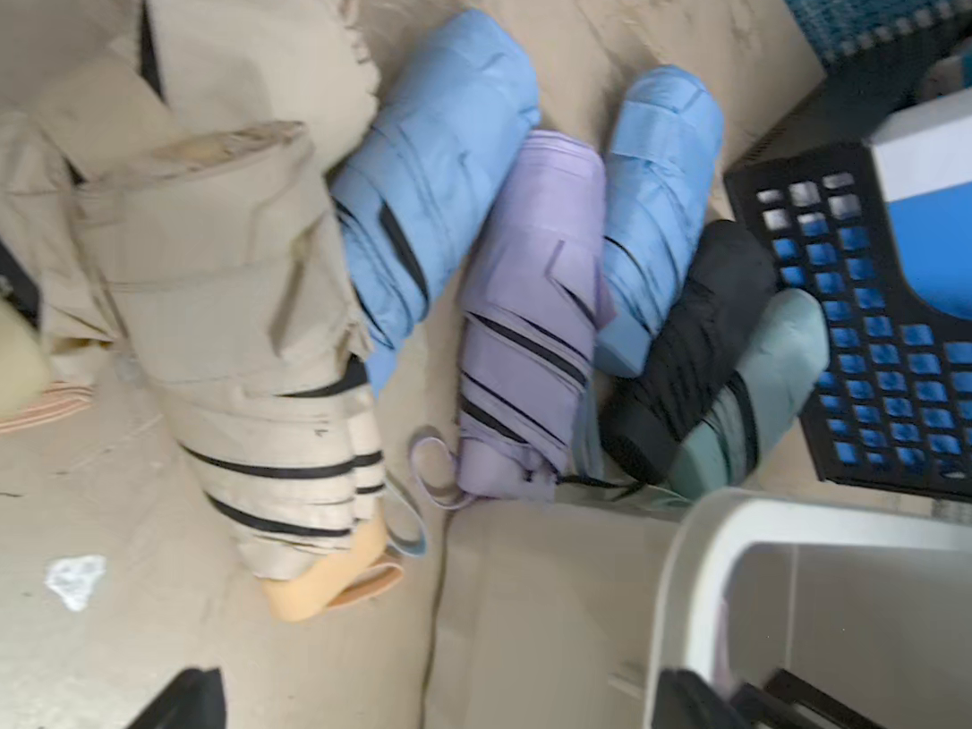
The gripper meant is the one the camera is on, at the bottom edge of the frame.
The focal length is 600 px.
Distance, please: fingertips to the black lattice file holder seen at (x=951, y=406). Give it in metres.
0.441 m
